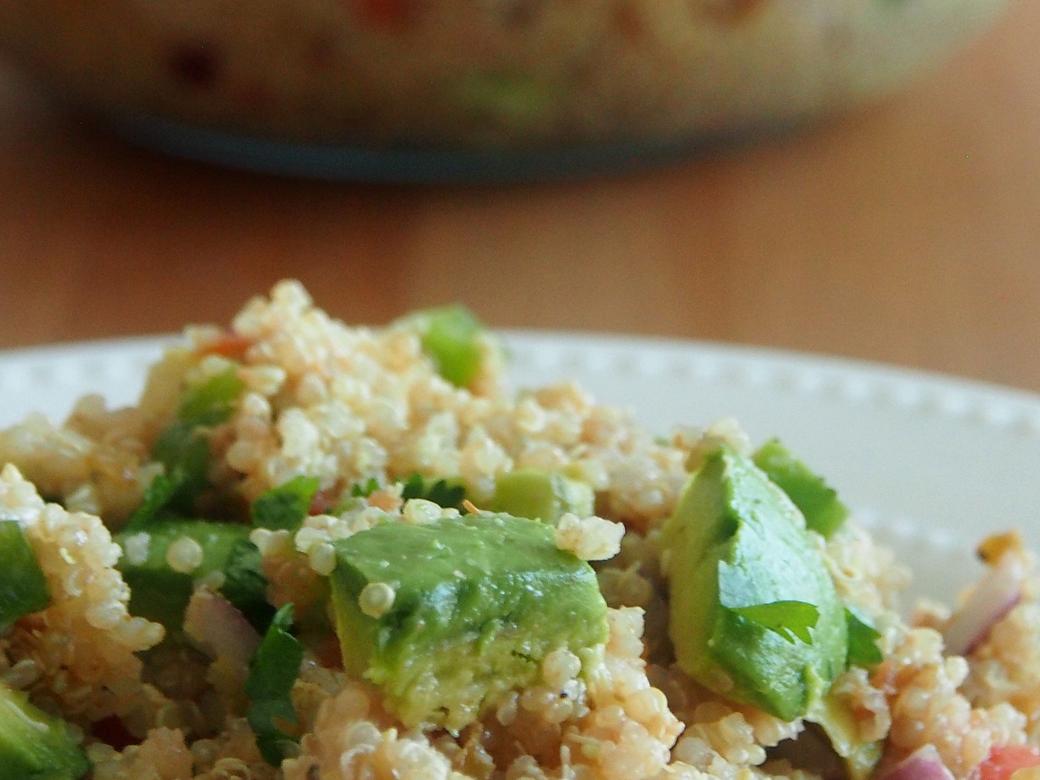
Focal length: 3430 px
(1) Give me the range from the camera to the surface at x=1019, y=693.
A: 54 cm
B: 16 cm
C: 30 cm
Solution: C
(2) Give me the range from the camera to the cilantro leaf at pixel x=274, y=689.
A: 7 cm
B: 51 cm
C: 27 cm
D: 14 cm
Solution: C
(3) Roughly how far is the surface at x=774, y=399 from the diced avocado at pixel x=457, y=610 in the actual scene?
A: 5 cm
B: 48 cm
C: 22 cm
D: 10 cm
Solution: D
